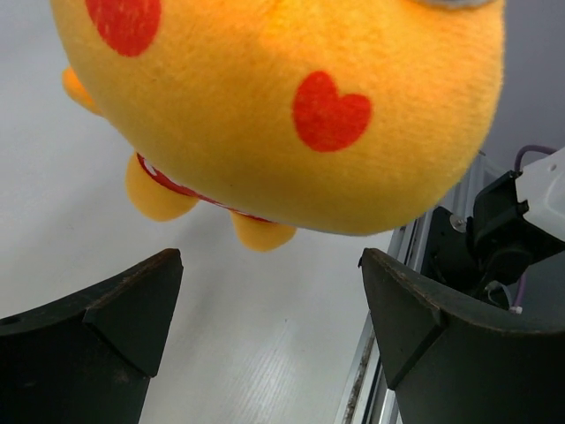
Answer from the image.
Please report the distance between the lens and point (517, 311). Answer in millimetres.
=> 441 millimetres
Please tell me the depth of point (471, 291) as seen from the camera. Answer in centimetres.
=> 39.6 centimetres
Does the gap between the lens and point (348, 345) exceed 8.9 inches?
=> yes
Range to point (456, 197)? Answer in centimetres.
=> 52.8 centimetres
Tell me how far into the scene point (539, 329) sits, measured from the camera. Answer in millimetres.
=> 54 millimetres
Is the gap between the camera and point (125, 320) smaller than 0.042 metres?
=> no
